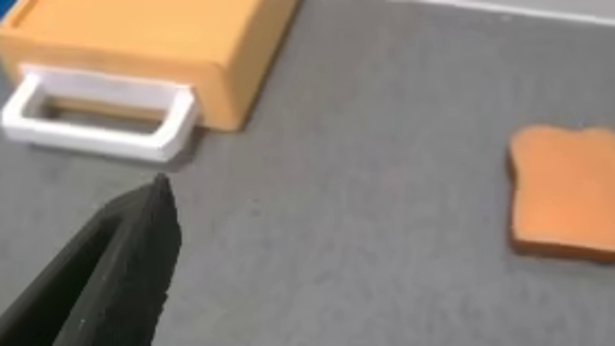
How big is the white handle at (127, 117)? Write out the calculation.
True size ≈ 15.1 cm
Edge pixels: (9, 100), (193, 127)
Apparent size = √((193 − 9)² + (127 − 100)²) = 186 px
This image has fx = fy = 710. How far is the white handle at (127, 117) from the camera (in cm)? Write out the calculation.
Depth = focal length × true size ÷ apparent size = 710 × 15.1 ÷ 186 = 57.6 cm
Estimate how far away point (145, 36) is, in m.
0.551
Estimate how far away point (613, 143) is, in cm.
54.0
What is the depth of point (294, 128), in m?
0.589
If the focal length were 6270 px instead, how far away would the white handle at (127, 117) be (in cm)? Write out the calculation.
Depth = focal length × true size ÷ apparent size = 6270 × 15.1 ÷ 186 = 509.0 cm
